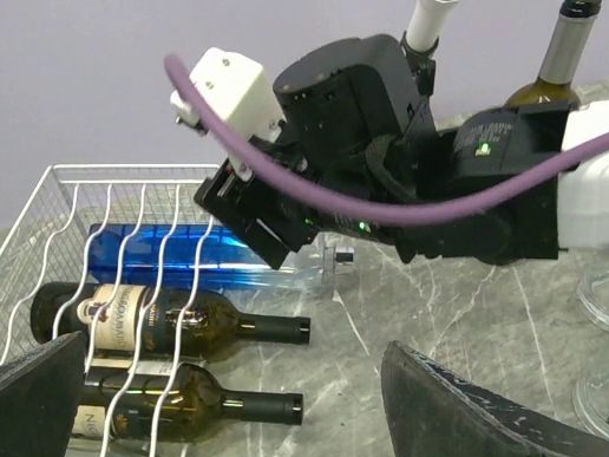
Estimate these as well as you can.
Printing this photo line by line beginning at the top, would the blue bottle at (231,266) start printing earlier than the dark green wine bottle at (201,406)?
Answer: Yes
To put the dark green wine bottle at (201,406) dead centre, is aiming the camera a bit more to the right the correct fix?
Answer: No
